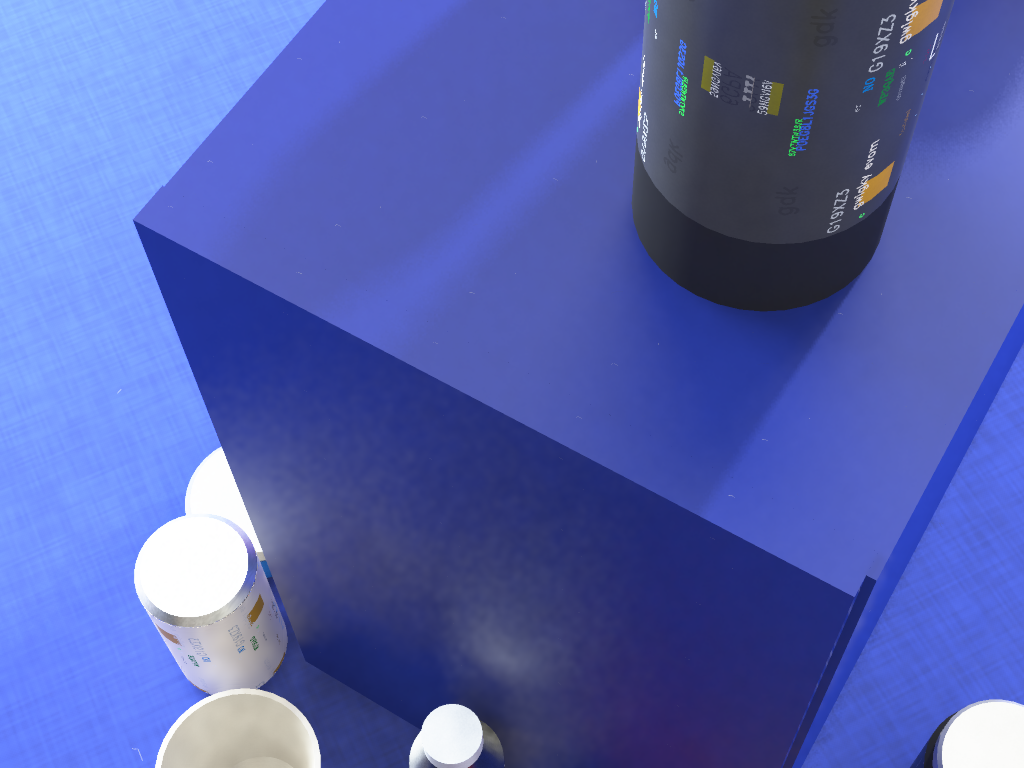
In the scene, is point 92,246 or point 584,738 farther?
point 92,246

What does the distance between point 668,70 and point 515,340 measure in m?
0.113

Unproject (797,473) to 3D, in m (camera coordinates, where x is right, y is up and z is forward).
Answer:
(0.091, -0.029, 0.511)

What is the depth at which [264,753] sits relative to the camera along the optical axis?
92.3 centimetres

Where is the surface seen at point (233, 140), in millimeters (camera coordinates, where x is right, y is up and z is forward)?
(-101, 88, 582)

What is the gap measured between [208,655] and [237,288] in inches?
14.79

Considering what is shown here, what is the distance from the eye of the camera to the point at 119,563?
99.3 cm

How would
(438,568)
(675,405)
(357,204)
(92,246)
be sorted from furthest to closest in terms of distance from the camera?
(92,246) → (438,568) → (357,204) → (675,405)

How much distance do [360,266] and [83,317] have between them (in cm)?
57.9

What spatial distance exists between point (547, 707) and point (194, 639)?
214mm

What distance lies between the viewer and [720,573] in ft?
1.736

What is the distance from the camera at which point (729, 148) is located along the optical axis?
1.548 feet

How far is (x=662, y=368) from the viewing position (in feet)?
1.741

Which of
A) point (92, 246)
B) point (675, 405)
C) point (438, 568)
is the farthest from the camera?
point (92, 246)

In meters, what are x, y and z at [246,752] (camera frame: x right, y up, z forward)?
(-0.152, -0.211, 0.920)

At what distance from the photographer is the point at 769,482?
50.9 cm

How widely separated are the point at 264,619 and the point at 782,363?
45.1 centimetres

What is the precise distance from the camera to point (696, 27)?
44.1 cm

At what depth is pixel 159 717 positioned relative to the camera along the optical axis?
3.095ft

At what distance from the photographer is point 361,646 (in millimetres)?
859

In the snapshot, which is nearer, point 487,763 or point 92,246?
point 487,763

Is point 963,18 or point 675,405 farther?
point 963,18

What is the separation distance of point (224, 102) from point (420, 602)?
0.557m
